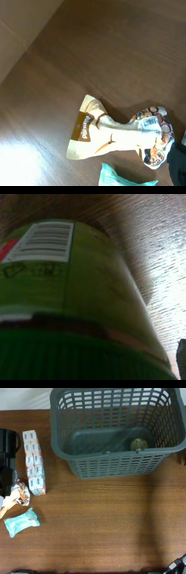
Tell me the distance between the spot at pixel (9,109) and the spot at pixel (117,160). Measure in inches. 14.4
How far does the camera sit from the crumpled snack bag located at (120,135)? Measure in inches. 13.7
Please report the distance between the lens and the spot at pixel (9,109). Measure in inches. 20.4
